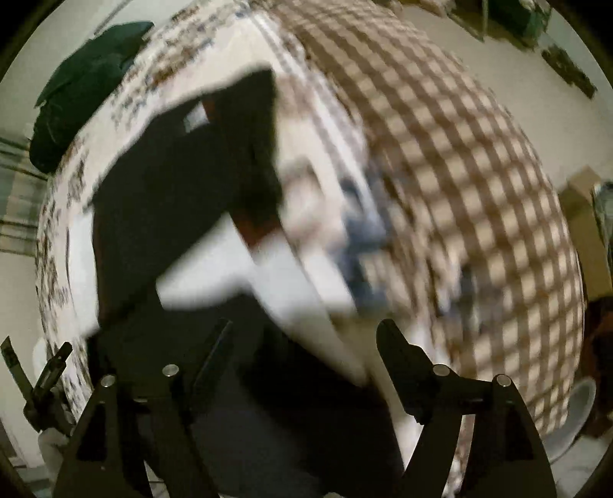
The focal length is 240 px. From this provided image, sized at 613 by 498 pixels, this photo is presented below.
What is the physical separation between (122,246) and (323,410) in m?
0.343

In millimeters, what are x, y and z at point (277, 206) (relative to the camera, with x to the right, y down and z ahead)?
(-24, -47, 212)

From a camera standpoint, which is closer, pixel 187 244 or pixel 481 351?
pixel 481 351

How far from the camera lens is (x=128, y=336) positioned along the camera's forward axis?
0.879 ft

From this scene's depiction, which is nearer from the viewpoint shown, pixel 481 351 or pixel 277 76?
pixel 481 351

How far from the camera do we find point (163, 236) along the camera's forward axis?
0.821 feet

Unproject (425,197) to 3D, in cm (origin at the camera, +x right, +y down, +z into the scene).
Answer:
(10.1, -5.1, 17.6)

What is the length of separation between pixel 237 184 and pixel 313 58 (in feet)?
0.630

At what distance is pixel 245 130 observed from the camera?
0.226 m

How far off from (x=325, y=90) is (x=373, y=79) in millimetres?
56

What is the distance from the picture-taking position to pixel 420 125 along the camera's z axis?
7.06 inches

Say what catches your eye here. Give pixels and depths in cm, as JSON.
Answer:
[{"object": "brown checked blanket", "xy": [440, 172], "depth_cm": 17.3}]

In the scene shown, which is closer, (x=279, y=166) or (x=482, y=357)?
(x=482, y=357)

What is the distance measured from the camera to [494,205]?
155 mm

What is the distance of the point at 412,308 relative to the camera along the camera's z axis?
173mm

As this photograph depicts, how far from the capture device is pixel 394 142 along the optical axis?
0.610 ft

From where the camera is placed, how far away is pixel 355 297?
18.7cm

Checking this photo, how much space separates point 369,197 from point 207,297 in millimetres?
183
